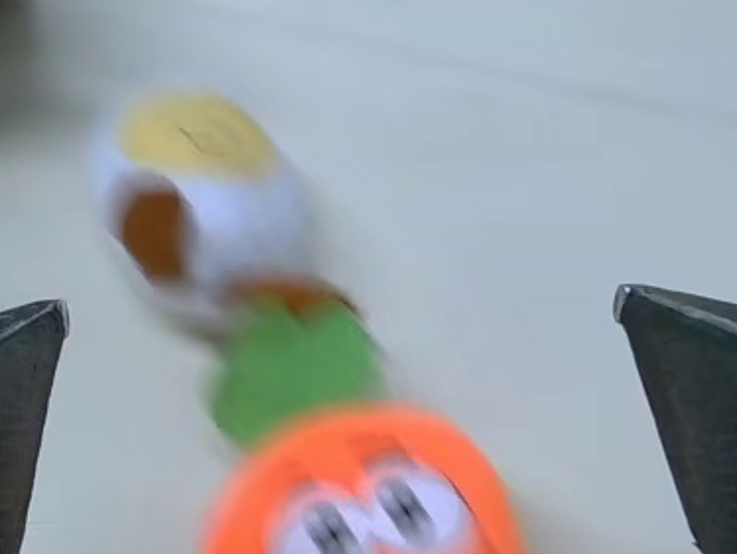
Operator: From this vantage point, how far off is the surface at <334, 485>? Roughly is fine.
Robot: 16 centimeters
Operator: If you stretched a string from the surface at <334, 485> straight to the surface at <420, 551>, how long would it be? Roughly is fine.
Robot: 2 centimeters
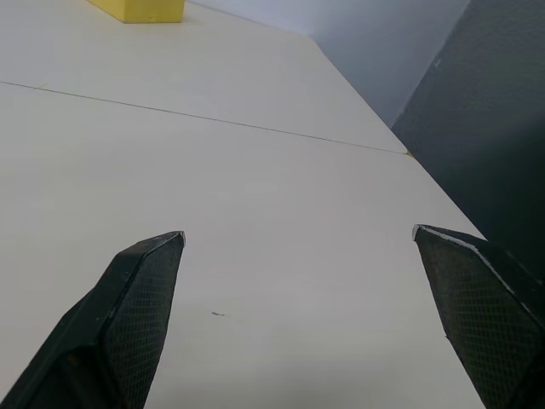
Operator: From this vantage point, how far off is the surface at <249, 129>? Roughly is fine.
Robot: 33 centimeters
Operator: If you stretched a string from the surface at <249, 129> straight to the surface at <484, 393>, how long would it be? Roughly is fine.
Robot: 29 centimeters
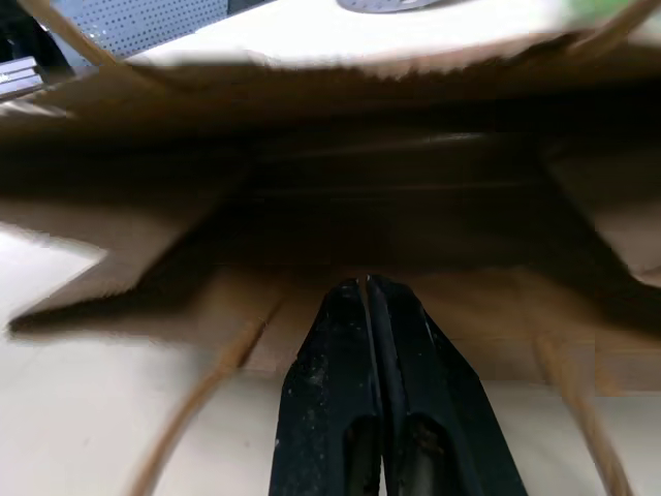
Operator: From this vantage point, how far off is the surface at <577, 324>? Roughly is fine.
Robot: 10 centimeters
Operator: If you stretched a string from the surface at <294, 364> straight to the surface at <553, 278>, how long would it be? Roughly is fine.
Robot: 8 centimeters
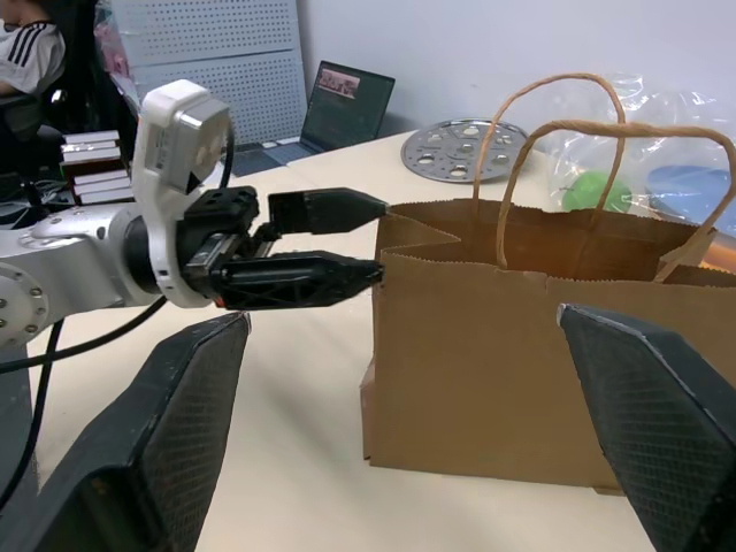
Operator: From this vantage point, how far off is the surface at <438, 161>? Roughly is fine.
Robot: 77 centimeters
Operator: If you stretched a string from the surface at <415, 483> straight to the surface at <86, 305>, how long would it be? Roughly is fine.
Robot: 24 centimeters
